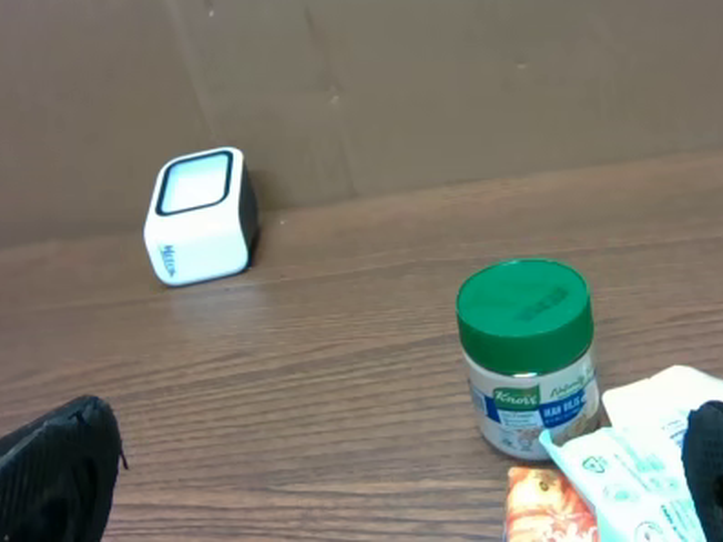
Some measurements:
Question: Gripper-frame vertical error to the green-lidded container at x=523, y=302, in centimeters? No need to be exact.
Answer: Move 8 centimeters down.

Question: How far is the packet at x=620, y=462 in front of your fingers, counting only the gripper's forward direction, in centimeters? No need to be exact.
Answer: Roughly 10 centimeters.

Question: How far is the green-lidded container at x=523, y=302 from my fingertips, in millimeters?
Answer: 194 millimeters away.

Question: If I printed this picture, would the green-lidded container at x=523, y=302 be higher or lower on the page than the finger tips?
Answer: In the picture, the green-lidded container at x=523, y=302 appears higher than the finger tips.

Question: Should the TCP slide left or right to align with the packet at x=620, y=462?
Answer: That's right.

